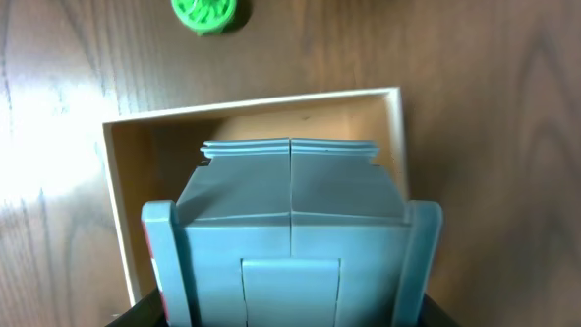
Point column 243, row 309 is how far from the camera? (Unit: millimetres) Return JSON. Answer: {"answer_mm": 70}
depth from camera for point column 137, row 169
(Unit: millimetres) Return JSON. Answer: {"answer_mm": 232}
Tell me the distance from the viewpoint to point column 556, row 163. (Unit: millimetres) Return JSON. Answer: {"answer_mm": 346}
